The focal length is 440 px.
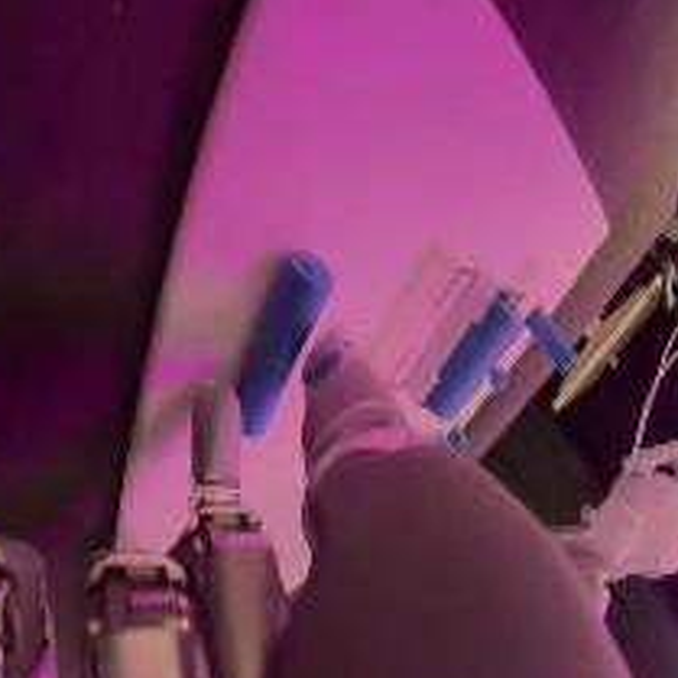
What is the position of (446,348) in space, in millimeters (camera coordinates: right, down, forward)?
(52, 3, 214)

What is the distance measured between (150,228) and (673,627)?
10.276 feet

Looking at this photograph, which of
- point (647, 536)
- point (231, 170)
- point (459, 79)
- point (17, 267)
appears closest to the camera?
point (17, 267)

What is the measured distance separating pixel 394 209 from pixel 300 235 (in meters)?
0.039

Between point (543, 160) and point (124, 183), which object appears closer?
point (124, 183)

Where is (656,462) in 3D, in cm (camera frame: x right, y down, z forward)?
(35.5, 8.4, 40.8)

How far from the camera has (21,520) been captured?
0.106 metres

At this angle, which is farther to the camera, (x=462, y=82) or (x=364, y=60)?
(x=462, y=82)

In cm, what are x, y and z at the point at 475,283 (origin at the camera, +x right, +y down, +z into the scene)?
(6.0, -2.1, 19.3)

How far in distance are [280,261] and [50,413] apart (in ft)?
0.233

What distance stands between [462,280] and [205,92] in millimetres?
127

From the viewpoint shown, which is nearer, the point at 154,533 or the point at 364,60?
the point at 364,60

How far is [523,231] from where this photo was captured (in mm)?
235

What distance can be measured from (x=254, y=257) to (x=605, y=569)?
0.431 meters

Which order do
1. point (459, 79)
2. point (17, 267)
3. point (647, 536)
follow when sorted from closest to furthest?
point (17, 267) → point (459, 79) → point (647, 536)

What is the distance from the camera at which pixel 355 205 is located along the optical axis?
0.134 m

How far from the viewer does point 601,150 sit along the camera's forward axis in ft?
0.819

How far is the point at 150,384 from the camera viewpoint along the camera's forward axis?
114 mm

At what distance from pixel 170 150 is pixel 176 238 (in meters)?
0.017

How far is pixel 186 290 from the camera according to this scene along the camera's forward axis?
0.106 metres

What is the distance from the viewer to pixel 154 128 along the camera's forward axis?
0.083m

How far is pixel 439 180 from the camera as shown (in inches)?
6.14

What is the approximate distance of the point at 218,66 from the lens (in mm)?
85
